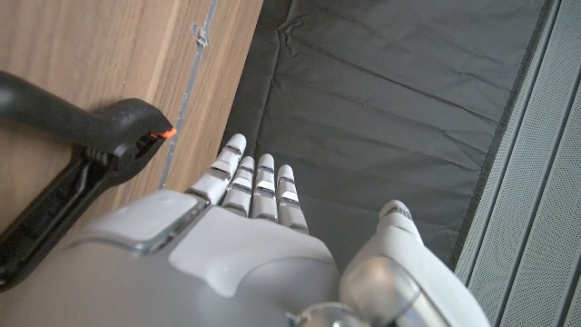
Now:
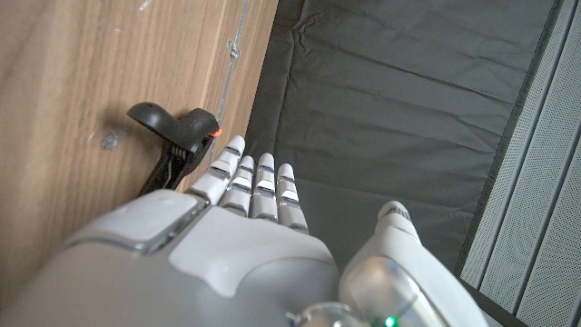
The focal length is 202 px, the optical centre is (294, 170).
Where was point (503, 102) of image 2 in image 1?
[488, 119]
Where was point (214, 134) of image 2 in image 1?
[164, 134]
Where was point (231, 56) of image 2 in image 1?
[197, 44]
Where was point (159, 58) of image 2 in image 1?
[56, 16]
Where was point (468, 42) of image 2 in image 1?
[456, 57]
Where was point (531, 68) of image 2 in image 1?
[515, 88]
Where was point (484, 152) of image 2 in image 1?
[470, 169]
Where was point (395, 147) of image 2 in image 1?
[382, 160]
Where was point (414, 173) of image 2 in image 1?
[401, 187]
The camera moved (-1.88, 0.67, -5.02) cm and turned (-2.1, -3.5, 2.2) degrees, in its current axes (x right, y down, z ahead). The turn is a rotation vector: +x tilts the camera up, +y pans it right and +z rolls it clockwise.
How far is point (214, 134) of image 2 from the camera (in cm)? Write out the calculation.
In image 1: (164, 134)
Lens distortion: small
Without the rotation = (164, 134) rotated by (2.1, 3.5, -2.2) degrees = (179, 132)
Disparity in x = 179 − 214 = -35 px
Pixels from centre = 179 − 294 = -115 px
Depth = (focal length × move right − pixels from centre × move ahead) ÷ disparity = (202 × (-1.88) − (-115) × (-5.02)) ÷ (-35) = (-379.76 − 577.3) ÷ (-35) = -957.06 ÷ (-35) = 27.3 cm
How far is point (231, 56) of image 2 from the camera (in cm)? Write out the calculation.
In image 1: (197, 44)
Lens distortion: small, but non-square pixels can throw off triangulation
Estimated depth ≈ 33.3 cm
